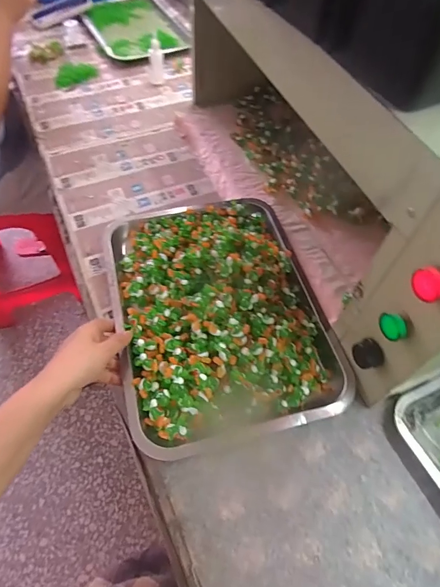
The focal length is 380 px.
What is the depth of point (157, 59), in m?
0.77
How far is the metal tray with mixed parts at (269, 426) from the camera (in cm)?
49.5
